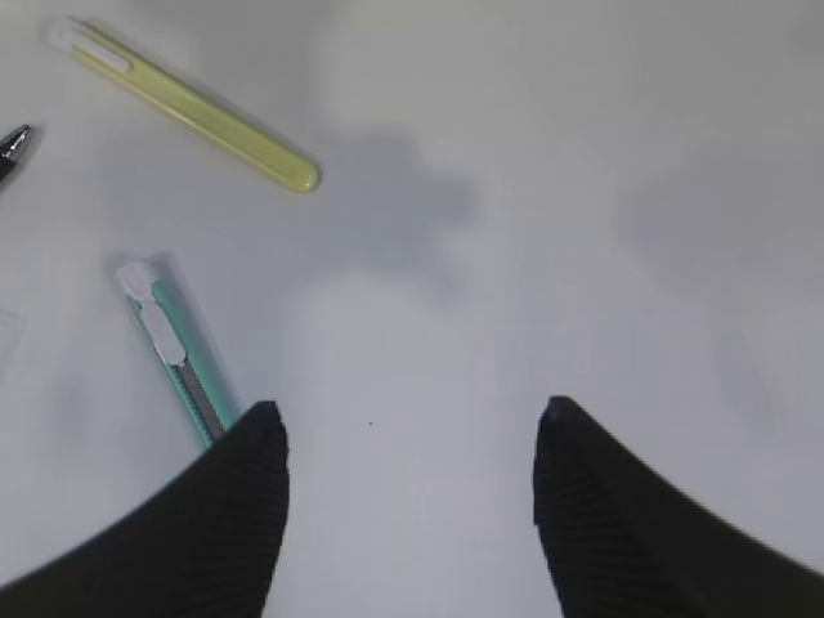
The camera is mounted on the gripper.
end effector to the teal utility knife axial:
141 millimeters
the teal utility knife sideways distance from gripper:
98 millimeters to the left
